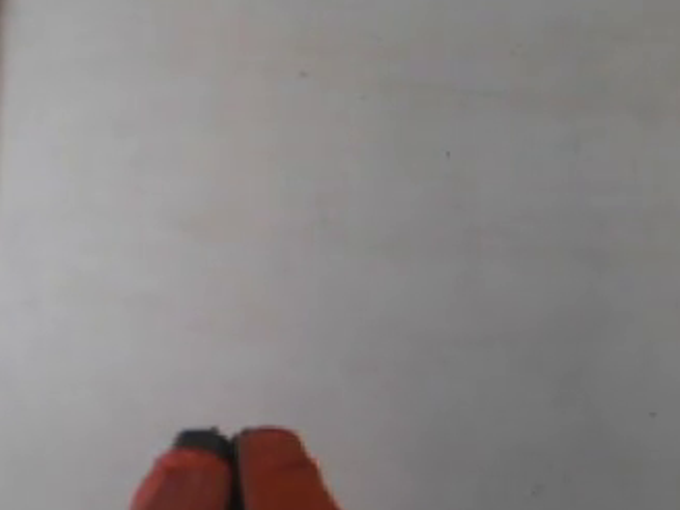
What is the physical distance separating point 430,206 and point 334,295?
0.110 feet

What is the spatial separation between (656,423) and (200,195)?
0.127 meters

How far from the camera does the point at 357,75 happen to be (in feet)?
0.865

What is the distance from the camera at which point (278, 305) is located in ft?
0.883

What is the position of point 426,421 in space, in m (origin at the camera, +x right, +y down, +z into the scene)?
(0.021, 0.041, 0.256)

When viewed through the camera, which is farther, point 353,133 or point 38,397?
point 38,397

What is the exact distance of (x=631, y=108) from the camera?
243 millimetres

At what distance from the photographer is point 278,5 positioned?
27.1cm

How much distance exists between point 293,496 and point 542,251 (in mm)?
160

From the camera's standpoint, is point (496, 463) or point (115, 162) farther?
point (115, 162)

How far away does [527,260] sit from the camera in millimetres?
250

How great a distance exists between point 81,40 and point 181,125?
0.042 meters

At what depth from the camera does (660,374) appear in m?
0.240

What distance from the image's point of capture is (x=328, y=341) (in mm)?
264

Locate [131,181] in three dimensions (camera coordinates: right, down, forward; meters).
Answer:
(-0.059, -0.021, 0.283)

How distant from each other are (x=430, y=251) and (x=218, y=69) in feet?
0.252

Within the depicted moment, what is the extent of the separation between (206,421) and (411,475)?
57mm

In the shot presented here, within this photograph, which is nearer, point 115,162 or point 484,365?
point 484,365

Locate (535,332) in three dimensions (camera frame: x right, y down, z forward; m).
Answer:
(0.046, 0.018, 0.249)

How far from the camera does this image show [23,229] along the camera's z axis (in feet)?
0.965

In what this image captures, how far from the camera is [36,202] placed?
0.961 feet
